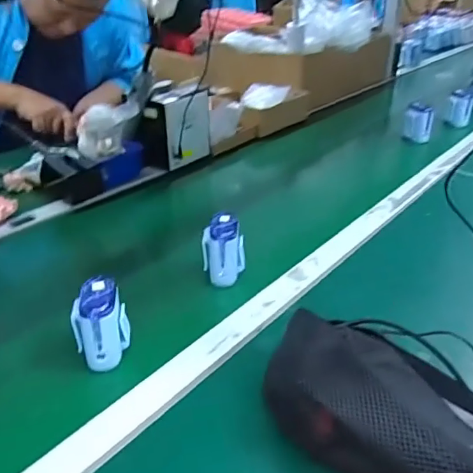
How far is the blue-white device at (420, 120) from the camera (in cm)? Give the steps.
Edges: (418, 102), (418, 144)
Actual span ≈ 10.1 cm
Apparent span = 144 - 102 = 42 px
Focal length ≈ 490 px
Distance from the camera = focal length × actual span / apparent span = 490 × 10.1 / 42 = 117.8 cm
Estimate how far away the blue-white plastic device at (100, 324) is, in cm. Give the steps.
Edges: (88, 279), (111, 369)
Actual span ≈ 10.4 cm
Apparent span = √((111 - 88)² + (369 - 279)²) = 93 px
Distance from the camera = focal length × actual span / apparent span = 490 × 10.4 / 93 = 54.8 cm
